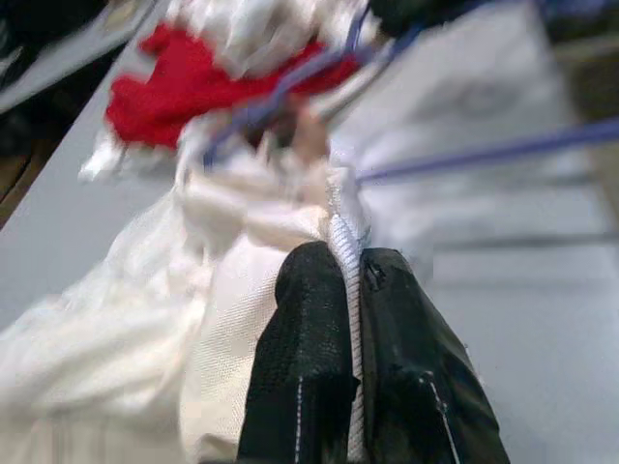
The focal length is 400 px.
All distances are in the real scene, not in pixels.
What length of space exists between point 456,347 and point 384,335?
12mm

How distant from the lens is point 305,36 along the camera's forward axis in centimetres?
38.4

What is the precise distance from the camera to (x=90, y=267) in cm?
41.1

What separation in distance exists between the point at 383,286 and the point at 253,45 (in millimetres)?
362

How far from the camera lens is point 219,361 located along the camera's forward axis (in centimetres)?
10.2

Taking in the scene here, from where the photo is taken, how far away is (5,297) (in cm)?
46.3

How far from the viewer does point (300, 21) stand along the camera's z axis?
0.38 m

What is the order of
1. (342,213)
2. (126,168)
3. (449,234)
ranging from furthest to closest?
(126,168) → (449,234) → (342,213)

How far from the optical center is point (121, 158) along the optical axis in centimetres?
49.5

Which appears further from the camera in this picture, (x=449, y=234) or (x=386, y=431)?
(x=449, y=234)

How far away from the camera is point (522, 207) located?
231 millimetres

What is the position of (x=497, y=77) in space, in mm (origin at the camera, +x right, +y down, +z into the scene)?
(144, -121, 301)

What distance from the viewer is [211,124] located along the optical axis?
1.266 feet

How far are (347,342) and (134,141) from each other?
448mm

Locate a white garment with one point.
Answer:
[252, 251]

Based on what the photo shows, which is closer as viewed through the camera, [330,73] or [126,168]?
[330,73]

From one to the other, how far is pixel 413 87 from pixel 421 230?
15.3 cm

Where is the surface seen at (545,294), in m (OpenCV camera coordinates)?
(0.120, 0.031, 0.200)
